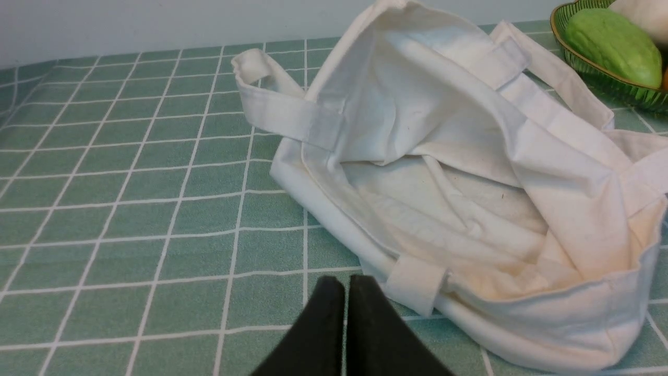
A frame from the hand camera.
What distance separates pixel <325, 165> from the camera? 295 mm
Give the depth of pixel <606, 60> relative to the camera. 406 mm
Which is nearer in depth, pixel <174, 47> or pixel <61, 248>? Pixel <61, 248>
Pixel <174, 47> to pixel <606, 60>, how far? 422 mm
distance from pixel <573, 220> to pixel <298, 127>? 169 mm
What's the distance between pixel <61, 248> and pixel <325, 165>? 178 mm
